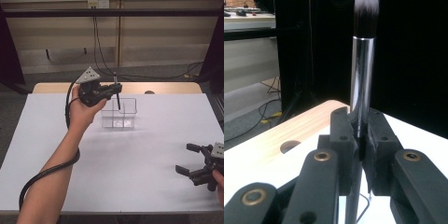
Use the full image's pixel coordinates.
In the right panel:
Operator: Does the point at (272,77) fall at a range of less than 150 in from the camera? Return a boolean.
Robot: true
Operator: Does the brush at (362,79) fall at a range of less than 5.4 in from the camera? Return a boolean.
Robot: true
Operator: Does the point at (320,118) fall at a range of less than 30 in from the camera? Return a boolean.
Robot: true
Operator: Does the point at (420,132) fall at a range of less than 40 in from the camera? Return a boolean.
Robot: true
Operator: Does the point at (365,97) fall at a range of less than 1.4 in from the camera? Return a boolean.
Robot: false
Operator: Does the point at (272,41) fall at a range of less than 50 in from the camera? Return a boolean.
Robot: false
